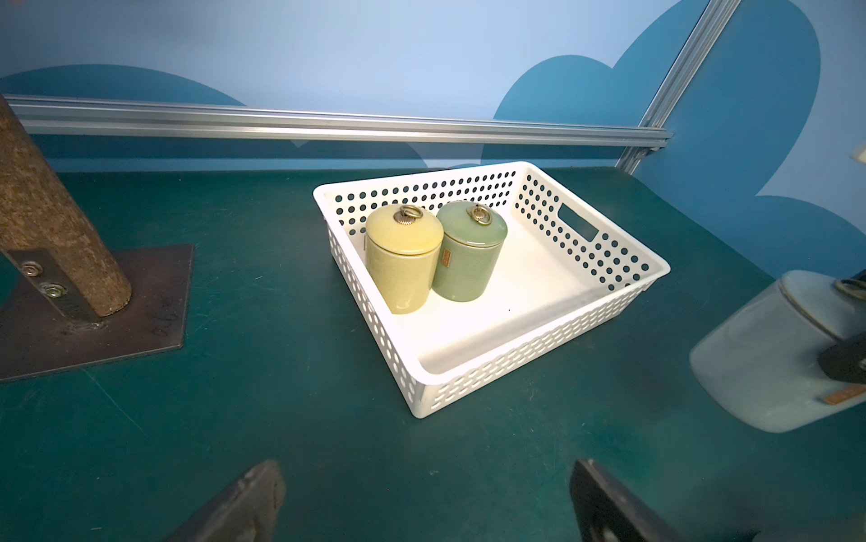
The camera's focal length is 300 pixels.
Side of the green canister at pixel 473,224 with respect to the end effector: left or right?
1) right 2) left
1)
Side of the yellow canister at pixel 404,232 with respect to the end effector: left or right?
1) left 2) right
1)
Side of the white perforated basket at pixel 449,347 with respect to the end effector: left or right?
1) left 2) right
2)
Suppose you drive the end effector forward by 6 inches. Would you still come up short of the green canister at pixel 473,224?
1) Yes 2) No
1)
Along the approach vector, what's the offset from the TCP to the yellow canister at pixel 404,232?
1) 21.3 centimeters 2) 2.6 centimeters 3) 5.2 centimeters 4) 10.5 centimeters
1)
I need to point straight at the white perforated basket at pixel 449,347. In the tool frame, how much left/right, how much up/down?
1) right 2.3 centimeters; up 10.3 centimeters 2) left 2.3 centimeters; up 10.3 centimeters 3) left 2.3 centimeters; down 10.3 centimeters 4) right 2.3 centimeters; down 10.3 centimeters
4)
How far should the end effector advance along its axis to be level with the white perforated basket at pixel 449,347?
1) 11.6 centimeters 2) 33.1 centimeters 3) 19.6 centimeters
3)
